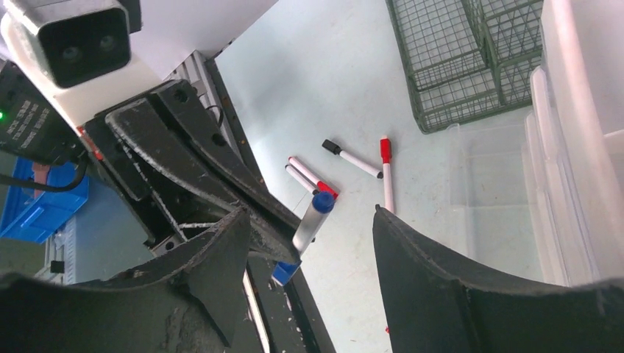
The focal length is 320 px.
Question: Destination is the blue-capped marker at pixel 321,206. Moving the red marker at pixel 315,178 there: closer to the camera or farther from the camera? Answer in JSON.
Answer: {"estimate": "closer"}

Question: Would getting the red-capped marker at pixel 384,143 to the blue-capped marker at pixel 321,206 involve moving it closer to the camera or farther from the camera? Answer in JSON.
Answer: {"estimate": "closer"}

Question: in the photo, which way should the gripper shift sideways to get out of the way of the red-capped marker at pixel 384,143? Answer in JSON.
Answer: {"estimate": "left"}

Question: With respect to the picture, does the red-capped marker at pixel 384,143 head down or up to reach the blue-capped marker at pixel 321,206? Answer in JSON.
Answer: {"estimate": "down"}

